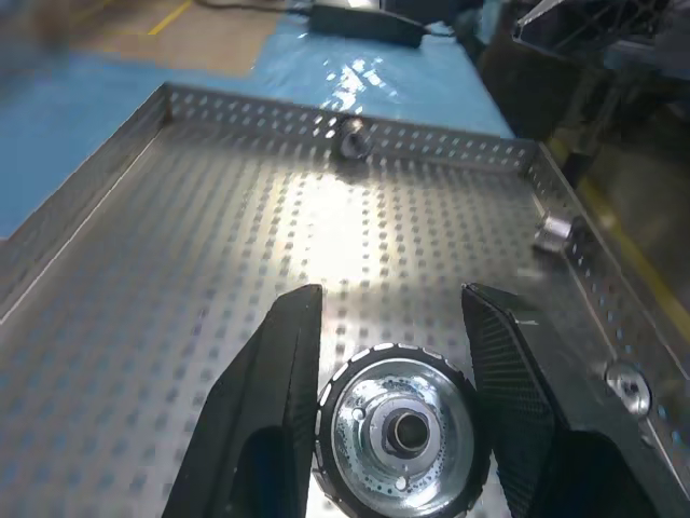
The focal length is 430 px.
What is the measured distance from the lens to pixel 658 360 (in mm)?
256

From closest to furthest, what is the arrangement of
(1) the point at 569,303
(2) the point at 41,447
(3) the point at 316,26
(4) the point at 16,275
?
1. (2) the point at 41,447
2. (4) the point at 16,275
3. (1) the point at 569,303
4. (3) the point at 316,26

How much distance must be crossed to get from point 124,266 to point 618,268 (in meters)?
0.345

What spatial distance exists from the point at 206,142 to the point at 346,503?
15.55 inches

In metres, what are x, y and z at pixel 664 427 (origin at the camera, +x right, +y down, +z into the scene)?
(0.186, 0.099, 0.243)

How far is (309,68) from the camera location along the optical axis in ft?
1.991

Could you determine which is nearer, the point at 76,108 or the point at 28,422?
the point at 28,422

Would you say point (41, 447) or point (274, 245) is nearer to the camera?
point (41, 447)

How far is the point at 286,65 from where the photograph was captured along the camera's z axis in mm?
600

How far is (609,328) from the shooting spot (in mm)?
292

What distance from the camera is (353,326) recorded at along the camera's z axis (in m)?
0.271

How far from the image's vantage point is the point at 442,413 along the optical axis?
0.286ft

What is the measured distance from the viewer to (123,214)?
32.0 cm

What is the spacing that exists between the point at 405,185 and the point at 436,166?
57mm

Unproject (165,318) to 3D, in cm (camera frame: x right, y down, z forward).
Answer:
(-10.9, 3.6, 25.5)

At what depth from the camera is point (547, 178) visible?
0.416m

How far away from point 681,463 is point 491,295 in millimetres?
228

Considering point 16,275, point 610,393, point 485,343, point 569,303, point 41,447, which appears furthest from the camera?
point 569,303

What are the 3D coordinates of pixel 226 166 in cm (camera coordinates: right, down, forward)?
(-10.9, -8.5, 38.8)

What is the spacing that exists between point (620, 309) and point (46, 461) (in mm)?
345

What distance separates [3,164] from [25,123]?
73 mm

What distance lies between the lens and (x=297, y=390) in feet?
0.232

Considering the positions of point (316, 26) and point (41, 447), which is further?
point (316, 26)
